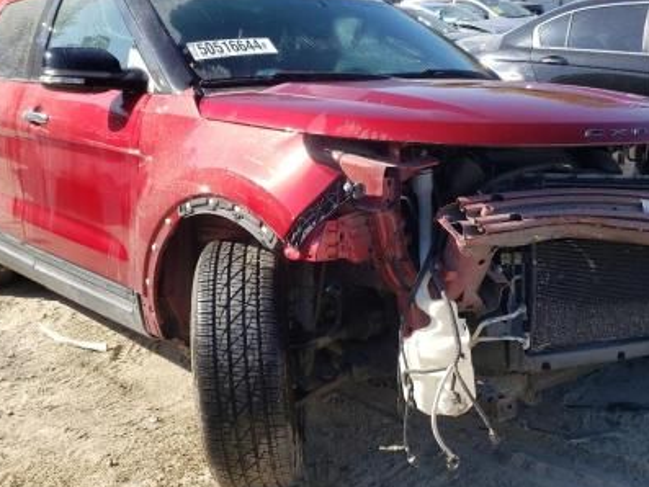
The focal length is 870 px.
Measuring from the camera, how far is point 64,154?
357cm

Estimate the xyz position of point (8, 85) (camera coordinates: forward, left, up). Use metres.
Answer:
(4.12, 1.49, 0.75)

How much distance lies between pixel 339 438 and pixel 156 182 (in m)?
1.19

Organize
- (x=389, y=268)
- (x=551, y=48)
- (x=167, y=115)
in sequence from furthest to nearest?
(x=551, y=48) > (x=167, y=115) > (x=389, y=268)

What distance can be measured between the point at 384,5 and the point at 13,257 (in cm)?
218

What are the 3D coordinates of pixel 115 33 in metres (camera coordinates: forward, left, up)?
(3.43, 0.83, 0.83)

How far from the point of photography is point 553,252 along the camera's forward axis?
260cm

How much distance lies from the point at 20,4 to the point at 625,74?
4.92 m

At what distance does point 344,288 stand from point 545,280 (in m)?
0.65

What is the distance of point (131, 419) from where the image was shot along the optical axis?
3.56 meters

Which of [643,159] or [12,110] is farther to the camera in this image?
[12,110]

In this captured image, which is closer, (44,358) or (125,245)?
(125,245)

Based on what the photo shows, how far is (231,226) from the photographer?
9.41 ft

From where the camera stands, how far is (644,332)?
2796 millimetres

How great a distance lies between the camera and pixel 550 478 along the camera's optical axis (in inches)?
118

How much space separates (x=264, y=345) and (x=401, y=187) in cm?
63

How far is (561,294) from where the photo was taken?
2632mm

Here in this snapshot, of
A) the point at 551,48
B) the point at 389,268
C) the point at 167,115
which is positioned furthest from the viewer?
the point at 551,48

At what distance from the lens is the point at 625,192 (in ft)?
8.37

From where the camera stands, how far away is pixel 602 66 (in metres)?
7.27

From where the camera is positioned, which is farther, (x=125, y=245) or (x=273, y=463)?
(x=125, y=245)

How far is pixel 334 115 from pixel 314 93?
1.16ft

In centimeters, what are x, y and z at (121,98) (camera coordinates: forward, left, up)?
(322, 75, 54)
